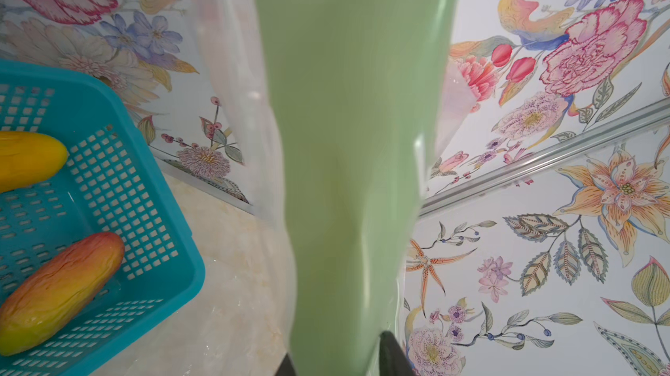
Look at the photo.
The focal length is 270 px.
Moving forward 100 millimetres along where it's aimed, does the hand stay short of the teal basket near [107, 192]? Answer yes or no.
Yes.

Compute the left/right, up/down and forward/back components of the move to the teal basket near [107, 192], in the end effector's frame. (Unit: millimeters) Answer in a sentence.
The fingertips will meet the teal basket near [107, 192] after a gripper-frame move of 289 millimetres left, 53 millimetres down and 229 millimetres forward.

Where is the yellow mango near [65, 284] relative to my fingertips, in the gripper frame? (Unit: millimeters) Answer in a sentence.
The fingertips will meet the yellow mango near [65, 284] after a gripper-frame move of 270 millimetres left, 98 millimetres down and 131 millimetres forward.

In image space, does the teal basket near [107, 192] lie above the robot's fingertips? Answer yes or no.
Yes.

